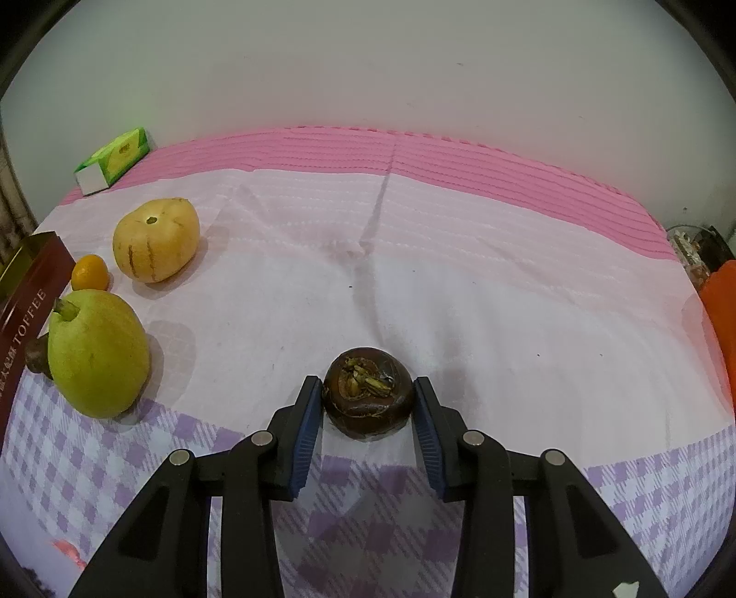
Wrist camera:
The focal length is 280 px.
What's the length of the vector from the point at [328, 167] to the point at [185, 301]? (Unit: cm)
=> 19.6 cm
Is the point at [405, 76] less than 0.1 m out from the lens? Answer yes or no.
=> no
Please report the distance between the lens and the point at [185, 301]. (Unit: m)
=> 0.154 m
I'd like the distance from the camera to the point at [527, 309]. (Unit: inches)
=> 6.4 in
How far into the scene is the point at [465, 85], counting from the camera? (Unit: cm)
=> 26.7 cm
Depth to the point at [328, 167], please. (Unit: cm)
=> 26.3 cm
